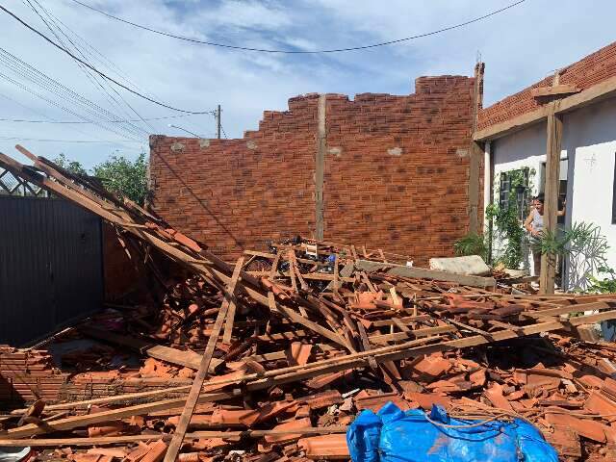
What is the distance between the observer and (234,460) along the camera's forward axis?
12.9 feet

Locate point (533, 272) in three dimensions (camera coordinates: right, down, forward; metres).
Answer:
(4.86, 0.90, 9.98)

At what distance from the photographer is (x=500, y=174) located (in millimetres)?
11711

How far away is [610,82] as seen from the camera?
695cm

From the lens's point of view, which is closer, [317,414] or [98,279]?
[317,414]

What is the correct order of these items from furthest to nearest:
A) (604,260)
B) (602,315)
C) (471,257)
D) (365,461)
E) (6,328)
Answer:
(471,257)
(604,260)
(6,328)
(602,315)
(365,461)

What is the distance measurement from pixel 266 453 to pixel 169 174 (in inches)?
372

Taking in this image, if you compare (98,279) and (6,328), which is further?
(98,279)

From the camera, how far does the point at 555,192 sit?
27.8 feet

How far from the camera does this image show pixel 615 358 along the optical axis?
578 centimetres

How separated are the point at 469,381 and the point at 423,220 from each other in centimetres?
765

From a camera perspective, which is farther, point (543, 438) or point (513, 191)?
point (513, 191)

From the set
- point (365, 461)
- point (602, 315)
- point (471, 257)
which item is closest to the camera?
point (365, 461)

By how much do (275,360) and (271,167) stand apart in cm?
782

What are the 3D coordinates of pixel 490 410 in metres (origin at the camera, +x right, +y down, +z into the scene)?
(1.66, 1.63, 4.22)

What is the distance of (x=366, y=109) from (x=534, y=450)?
9881 millimetres

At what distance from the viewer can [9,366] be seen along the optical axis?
188 inches

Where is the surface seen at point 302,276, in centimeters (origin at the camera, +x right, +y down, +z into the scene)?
(-8, 72, 732)

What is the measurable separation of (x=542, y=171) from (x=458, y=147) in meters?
2.67

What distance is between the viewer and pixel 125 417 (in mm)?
4117

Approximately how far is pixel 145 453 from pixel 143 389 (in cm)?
101

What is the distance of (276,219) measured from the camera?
488 inches

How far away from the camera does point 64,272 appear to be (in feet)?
24.6
